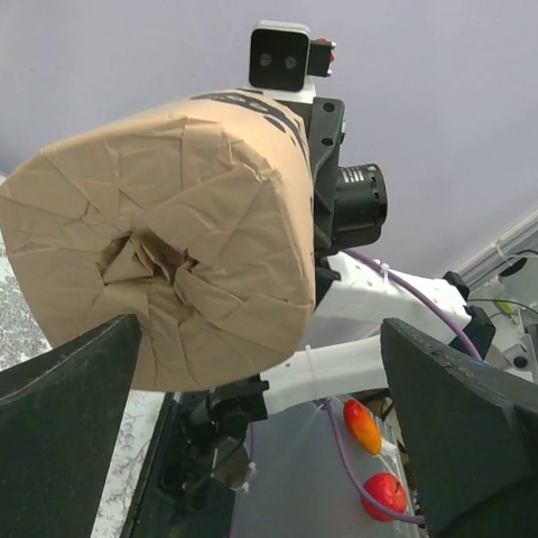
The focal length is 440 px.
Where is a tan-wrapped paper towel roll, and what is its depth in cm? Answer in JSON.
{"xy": [167, 215], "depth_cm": 12.9}
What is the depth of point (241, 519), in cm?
57.7
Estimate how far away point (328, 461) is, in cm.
79.4
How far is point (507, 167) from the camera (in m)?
0.685
